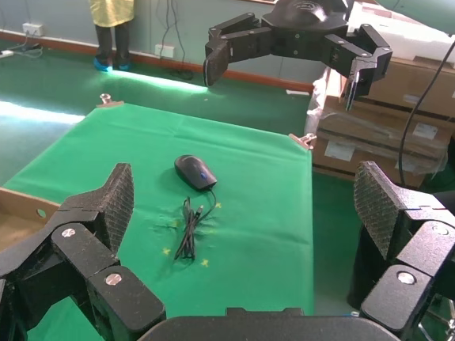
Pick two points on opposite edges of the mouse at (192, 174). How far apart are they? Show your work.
True size ~ 6.1 cm
Endpoints: (185, 182), (205, 162)
Size in pixels = sqrt((205 - 185)**2 + (182 - 162)**2) = 28 px
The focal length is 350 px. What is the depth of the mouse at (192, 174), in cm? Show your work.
Depth = focal length * true size / size in pixels = 350 * 6.1 / 28 = 76.2 cm
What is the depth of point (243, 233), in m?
0.614
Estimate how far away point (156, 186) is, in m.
0.702
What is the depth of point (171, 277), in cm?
52.1
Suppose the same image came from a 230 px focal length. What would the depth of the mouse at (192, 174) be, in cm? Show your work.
Depth = focal length * true size / size in pixels = 230 * 6.1 / 28 = 50.1 cm
